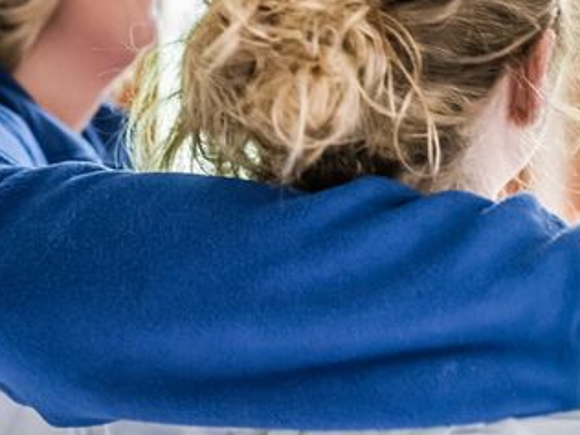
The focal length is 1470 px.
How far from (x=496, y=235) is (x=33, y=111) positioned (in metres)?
0.67

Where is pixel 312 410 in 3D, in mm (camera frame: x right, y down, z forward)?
(11, 94, 726)

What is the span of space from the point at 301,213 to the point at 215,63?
100 mm

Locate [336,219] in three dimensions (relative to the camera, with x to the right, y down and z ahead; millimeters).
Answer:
(23, 1, 725)

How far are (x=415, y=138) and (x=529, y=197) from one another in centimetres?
9

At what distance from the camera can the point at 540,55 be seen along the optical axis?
2.81 ft

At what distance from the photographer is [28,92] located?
1.38m

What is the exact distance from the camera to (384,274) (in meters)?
0.71

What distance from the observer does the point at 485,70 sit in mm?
827

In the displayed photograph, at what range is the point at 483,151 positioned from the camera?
0.86 m

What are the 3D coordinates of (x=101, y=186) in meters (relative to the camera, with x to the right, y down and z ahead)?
(-0.10, -0.02, 0.76)

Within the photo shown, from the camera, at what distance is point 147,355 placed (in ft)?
2.38

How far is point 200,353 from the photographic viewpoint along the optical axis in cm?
72

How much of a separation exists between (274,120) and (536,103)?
0.20m

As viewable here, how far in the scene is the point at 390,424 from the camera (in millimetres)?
733

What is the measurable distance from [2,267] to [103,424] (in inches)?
6.8

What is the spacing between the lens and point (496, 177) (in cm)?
87

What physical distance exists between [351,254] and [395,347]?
51mm
